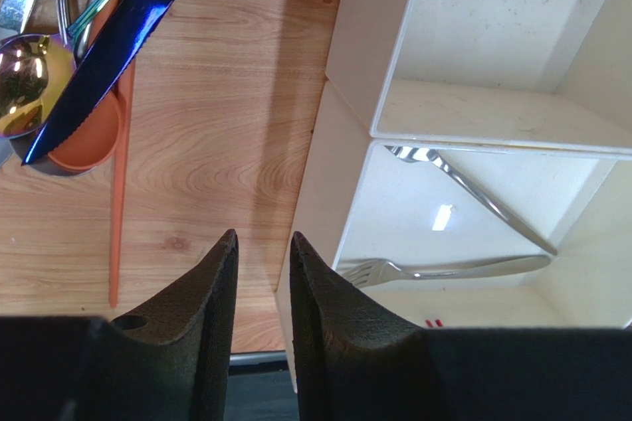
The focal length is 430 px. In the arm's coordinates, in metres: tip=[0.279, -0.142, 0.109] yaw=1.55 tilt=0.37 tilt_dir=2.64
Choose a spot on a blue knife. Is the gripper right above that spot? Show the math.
Blue knife: pixel (114, 42)
Spot straight below the gripper: (232, 123)
Offset right in the picture ≈ -0.052 m
Offset up in the picture ≈ 0.049 m
Picture right, in the arm's axes = (cos(yaw), sin(yaw)) = (cos(1.55), sin(1.55)) = (0.021, 1.000)
Picture up, in the arm's axes = (-sin(yaw), cos(yaw)) = (-1.000, 0.021)
Move = offset right * picture right + offset up * picture up = -0.052 * (0.021, 1.000) + 0.049 * (-1.000, 0.021) = (-0.050, -0.051) m
Goal = tip + move = (0.279, -0.142) + (-0.050, -0.051) = (0.229, -0.193) m
Distance to move = sqrt((-0.050)^2 + (-0.051)^2) = 0.071 m
Lined up (within 0.02 m)? 0.071 >= 0.02, so no
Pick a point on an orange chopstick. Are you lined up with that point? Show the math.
Orange chopstick: pixel (119, 192)
Spot straight below the gripper: (232, 123)
Offset right in the picture ≈ -0.066 m
Offset up in the picture ≈ -0.038 m
Picture right, in the arm's axes = (cos(yaw), sin(yaw)) = (cos(1.55), sin(1.55)) = (0.021, 1.000)
Picture up, in the arm's axes = (-sin(yaw), cos(yaw)) = (-1.000, 0.021)
Move = offset right * picture right + offset up * picture up = -0.066 * (0.021, 1.000) + (-0.038) * (-1.000, 0.021) = (0.037, -0.067) m
Goal = tip + move = (0.279, -0.142) + (0.037, -0.067) = (0.316, -0.209) m
Distance to move = sqrt(0.037^2 + (-0.067)^2) = 0.077 m
Lined up (within 0.02 m)? 0.077 >= 0.02, so no
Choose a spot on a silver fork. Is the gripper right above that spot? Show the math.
Silver fork: pixel (486, 271)
Spot straight below the gripper: (232, 123)
Offset right in the picture ≈ 0.191 m
Offset up in the picture ≈ -0.133 m
Picture right, in the arm's axes = (cos(yaw), sin(yaw)) = (cos(1.55), sin(1.55)) = (0.021, 1.000)
Picture up, in the arm's axes = (-sin(yaw), cos(yaw)) = (-1.000, 0.021)
Move = offset right * picture right + offset up * picture up = 0.191 * (0.021, 1.000) + (-0.133) * (-1.000, 0.021) = (0.137, 0.188) m
Goal = tip + move = (0.279, -0.142) + (0.137, 0.188) = (0.416, 0.046) m
Distance to move = sqrt(0.137^2 + 0.188^2) = 0.233 m
Lined up (within 0.02 m)? 0.233 >= 0.02, so no
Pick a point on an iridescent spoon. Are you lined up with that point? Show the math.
Iridescent spoon: pixel (24, 87)
Spot straight below the gripper: (232, 123)
Offset right in the picture ≈ -0.092 m
Offset up in the picture ≈ 0.032 m
Picture right, in the arm's axes = (cos(yaw), sin(yaw)) = (cos(1.55), sin(1.55)) = (0.021, 1.000)
Picture up, in the arm's axes = (-sin(yaw), cos(yaw)) = (-1.000, 0.021)
Move = offset right * picture right + offset up * picture up = -0.092 * (0.021, 1.000) + 0.032 * (-1.000, 0.021) = (-0.034, -0.091) m
Goal = tip + move = (0.279, -0.142) + (-0.034, -0.091) = (0.245, -0.233) m
Distance to move = sqrt((-0.034)^2 + (-0.091)^2) = 0.097 m
Lined up (within 0.02 m)? 0.097 >= 0.02, so no
